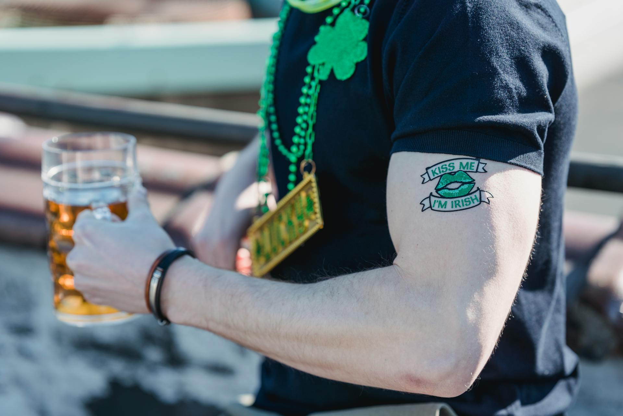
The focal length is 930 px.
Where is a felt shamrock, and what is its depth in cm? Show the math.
Location: (339, 46)
Edge pixels: (319, 78), (359, 17)
Apparent size = √((359 − 319)² + (78 − 17)²) = 73 px
True size ≈ 6.7 cm
Distance from the camera = focal length × true size ÷ apparent size = 930 × 6.7 ÷ 73 = 85.4 cm
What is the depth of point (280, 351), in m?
0.837
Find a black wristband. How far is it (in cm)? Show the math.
Location: (161, 279)
Edge pixels: (153, 315), (173, 248)
Apparent size = √((173 − 153)² + (315 − 248)²) = 70 px
True size ≈ 6.7 cm
Distance from the camera = focal length × true size ÷ apparent size = 930 × 6.7 ÷ 70 = 89.0 cm
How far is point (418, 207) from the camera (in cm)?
76.1
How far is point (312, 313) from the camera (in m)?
0.814
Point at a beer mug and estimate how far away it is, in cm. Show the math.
Location: (77, 192)
Edge pixels: (71, 323), (91, 134)
Apparent size = √((91 − 71)² + (323 − 134)²) = 190 px
True size ≈ 20.1 cm
Distance from the camera = focal length × true size ÷ apparent size = 930 × 20.1 ÷ 190 = 98.4 cm
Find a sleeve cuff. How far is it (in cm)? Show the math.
Location: (472, 147)
Edge pixels: (396, 139), (542, 156)
Apparent size = √((542 − 396)² + (156 − 139)²) = 147 px
True size ≈ 11.8 cm
Distance from the camera = focal length × true size ÷ apparent size = 930 × 11.8 ÷ 147 = 74.7 cm
